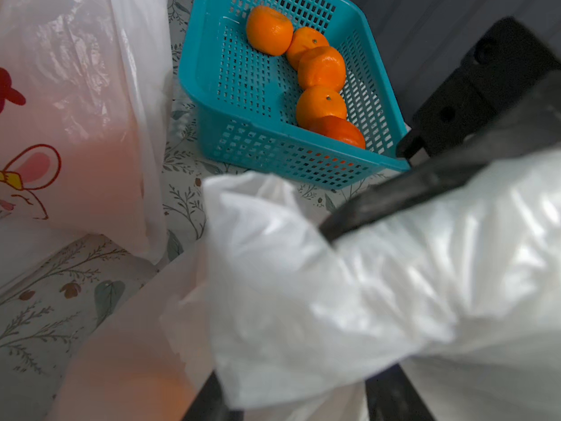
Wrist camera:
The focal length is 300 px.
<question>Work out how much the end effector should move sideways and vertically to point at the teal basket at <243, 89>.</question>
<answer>The offset is 3.4 in left and 0.2 in up.</answer>
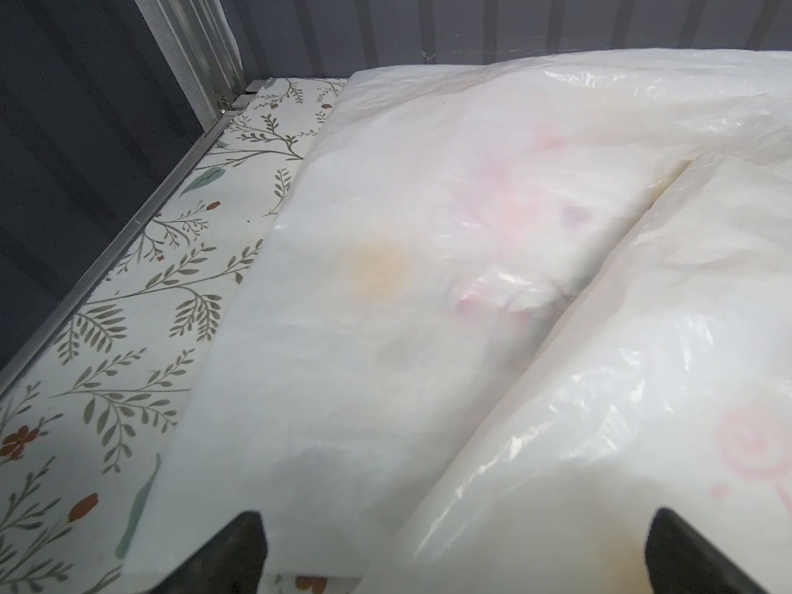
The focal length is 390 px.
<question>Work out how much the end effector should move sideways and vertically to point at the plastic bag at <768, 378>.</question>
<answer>The offset is 4.2 in right and 0.3 in up.</answer>
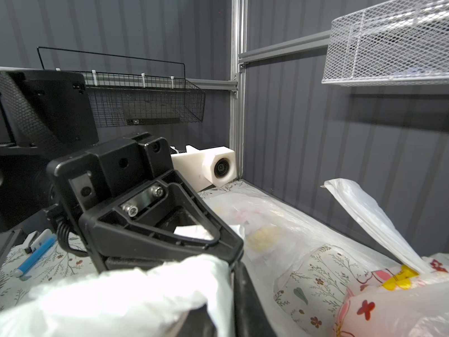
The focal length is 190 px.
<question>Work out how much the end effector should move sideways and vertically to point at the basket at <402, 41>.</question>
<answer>The offset is 11.0 in right and 4.7 in up.</answer>
